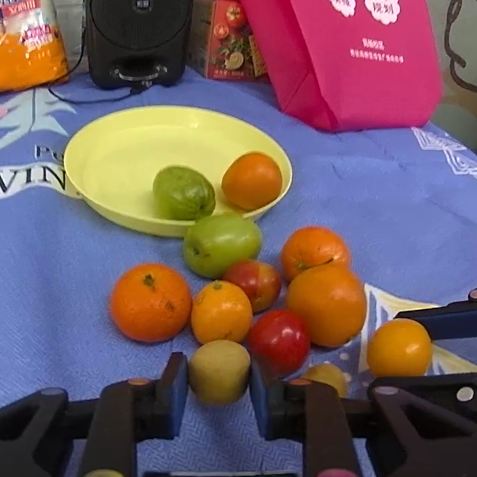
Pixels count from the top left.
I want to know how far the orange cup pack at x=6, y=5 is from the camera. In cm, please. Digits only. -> 34.3
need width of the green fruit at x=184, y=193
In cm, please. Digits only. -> 4.1
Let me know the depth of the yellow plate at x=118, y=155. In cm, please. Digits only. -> 32.4
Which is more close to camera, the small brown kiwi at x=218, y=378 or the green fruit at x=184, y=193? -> small brown kiwi
